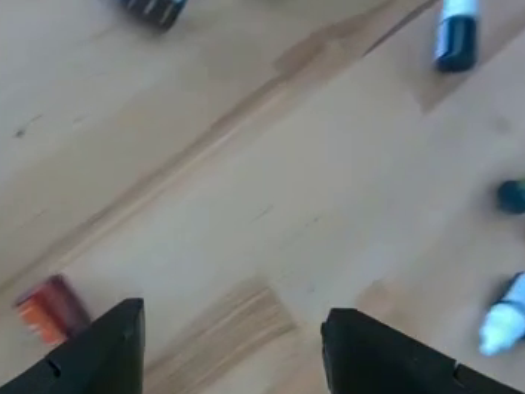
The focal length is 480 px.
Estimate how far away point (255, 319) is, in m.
0.20
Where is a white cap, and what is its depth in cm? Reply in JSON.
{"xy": [506, 325], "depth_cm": 23.4}
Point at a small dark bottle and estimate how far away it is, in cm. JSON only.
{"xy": [456, 43], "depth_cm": 24.0}
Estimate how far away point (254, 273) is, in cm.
20.5
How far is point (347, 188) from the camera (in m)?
0.23
